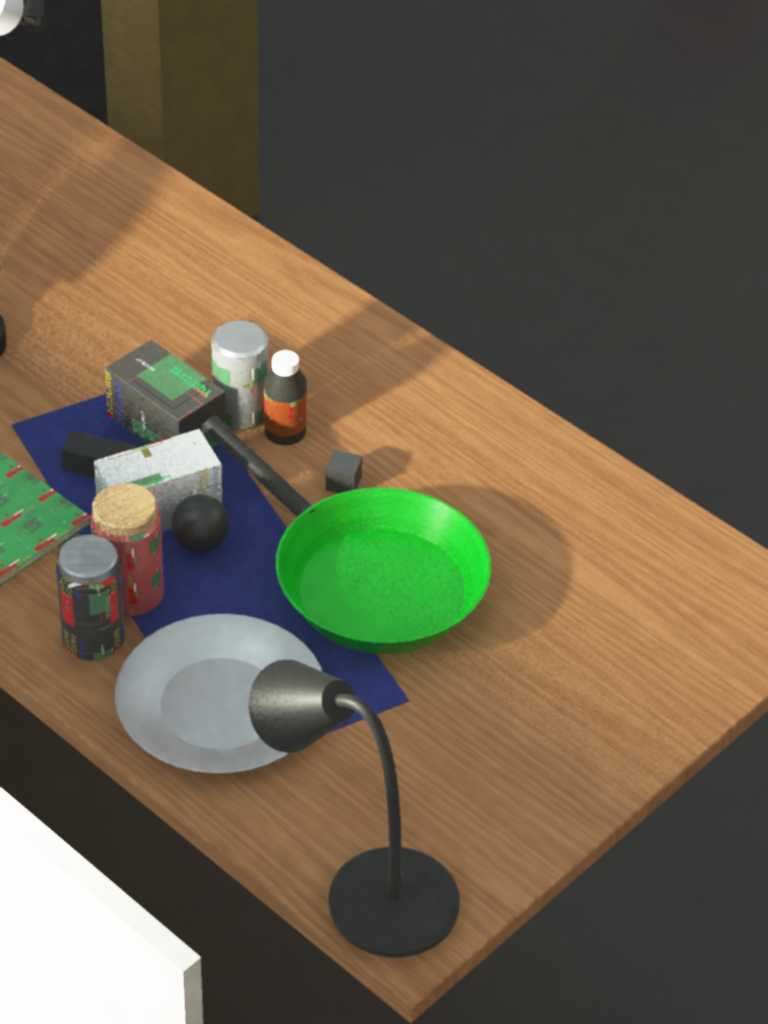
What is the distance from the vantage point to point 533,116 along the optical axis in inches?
186.93

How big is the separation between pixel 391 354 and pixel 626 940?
86.4 cm

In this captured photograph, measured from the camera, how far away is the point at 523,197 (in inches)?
180.19

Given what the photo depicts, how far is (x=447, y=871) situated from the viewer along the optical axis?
2.619 meters

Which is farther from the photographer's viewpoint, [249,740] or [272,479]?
[272,479]

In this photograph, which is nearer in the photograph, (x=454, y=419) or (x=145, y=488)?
(x=145, y=488)

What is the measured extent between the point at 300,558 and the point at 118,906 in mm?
843

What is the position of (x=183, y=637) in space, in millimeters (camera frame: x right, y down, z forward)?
(-219, 137, 2833)

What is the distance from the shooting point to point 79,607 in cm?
276.1

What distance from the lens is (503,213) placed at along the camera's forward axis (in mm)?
4543

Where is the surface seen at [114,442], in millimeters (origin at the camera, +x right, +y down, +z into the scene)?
(-315, -81, 3022)

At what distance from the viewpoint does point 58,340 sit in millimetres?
3201

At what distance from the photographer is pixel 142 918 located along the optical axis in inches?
83.83

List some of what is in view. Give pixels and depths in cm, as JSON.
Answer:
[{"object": "jar", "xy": [133, 542], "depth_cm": 278.6}, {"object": "cube", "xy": [343, 472], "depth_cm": 299.9}]

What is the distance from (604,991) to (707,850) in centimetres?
28.2

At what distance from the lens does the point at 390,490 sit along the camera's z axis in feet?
9.725

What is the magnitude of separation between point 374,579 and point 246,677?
0.205 meters

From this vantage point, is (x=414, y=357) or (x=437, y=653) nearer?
(x=437, y=653)
